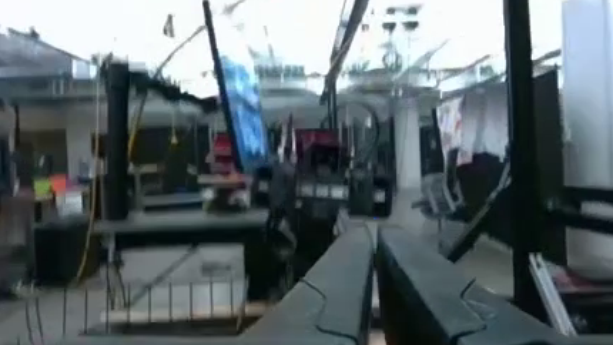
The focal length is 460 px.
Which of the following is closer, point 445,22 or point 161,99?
point 161,99

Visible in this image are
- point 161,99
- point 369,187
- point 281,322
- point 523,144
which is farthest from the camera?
point 161,99

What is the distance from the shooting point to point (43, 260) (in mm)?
4251

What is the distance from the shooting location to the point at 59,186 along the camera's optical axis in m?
4.706

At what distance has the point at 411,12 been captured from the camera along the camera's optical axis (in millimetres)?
4454

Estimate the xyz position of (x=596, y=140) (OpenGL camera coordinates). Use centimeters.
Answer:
(251.2, 27.7, -383.2)

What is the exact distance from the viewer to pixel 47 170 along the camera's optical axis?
4708 mm

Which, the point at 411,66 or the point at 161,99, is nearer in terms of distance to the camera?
the point at 161,99

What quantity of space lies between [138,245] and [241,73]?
1.624ft

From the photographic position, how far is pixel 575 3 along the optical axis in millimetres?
3814

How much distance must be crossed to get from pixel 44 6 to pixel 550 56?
15.276 feet

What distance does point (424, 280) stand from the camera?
0.245ft

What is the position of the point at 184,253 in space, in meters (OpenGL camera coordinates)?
(-0.288, -0.191, -1.120)

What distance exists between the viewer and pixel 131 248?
1.133 metres

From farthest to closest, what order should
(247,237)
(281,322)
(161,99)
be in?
1. (161,99)
2. (247,237)
3. (281,322)

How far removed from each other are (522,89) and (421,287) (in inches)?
30.16

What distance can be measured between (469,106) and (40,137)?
431.9 centimetres

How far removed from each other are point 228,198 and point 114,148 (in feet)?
1.027

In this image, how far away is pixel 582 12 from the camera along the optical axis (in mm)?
3797

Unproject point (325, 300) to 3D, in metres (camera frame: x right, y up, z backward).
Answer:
(0.003, -0.019, -0.069)

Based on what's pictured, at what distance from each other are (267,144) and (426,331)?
124.2 cm

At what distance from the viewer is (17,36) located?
460.1 centimetres
